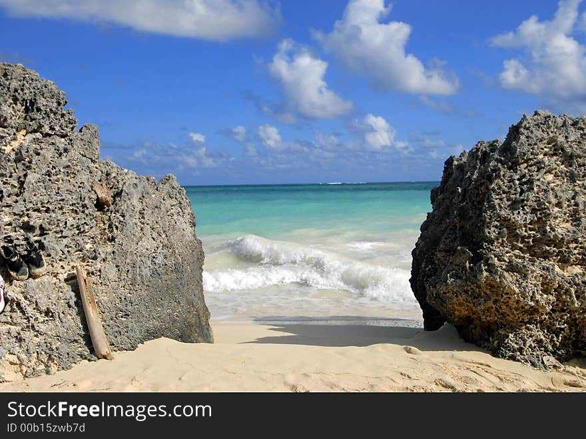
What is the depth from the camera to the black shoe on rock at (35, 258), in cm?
402.3
